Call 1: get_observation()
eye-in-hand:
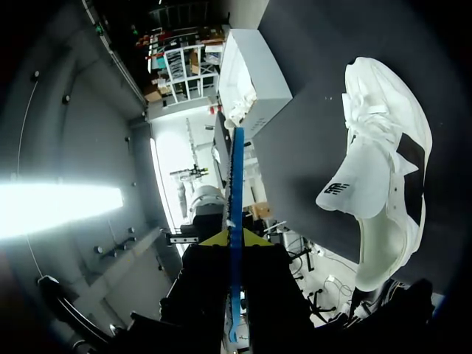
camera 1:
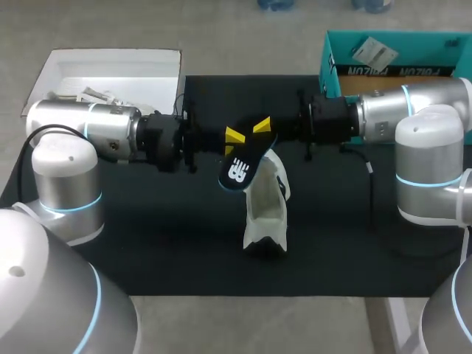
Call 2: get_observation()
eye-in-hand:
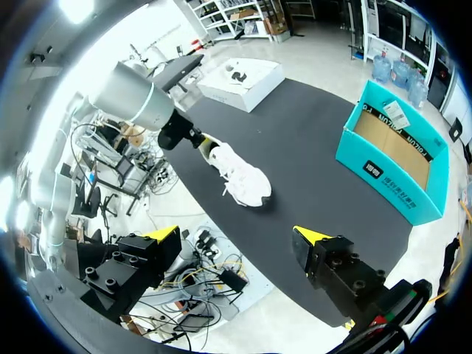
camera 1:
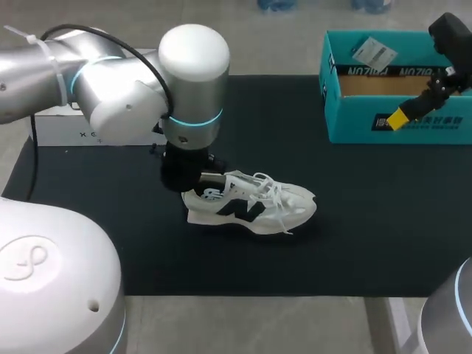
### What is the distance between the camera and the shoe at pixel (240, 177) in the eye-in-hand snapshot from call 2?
1.4 ft

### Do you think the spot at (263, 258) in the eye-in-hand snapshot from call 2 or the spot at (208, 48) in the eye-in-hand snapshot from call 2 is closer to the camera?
the spot at (263, 258) in the eye-in-hand snapshot from call 2

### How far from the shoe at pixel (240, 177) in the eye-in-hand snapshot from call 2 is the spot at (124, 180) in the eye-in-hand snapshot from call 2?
6.3 ft

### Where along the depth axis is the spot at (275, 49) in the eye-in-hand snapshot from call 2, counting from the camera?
7.5 ft

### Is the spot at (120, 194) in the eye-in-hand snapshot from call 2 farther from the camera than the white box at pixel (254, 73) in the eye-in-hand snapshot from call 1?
yep

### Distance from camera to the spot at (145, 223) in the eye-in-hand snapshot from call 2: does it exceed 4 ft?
yep

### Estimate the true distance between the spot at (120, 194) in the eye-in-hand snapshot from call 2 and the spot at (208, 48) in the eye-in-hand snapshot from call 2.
15.5 ft

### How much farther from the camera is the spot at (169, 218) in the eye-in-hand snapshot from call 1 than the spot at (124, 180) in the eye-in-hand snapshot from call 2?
8.7 ft

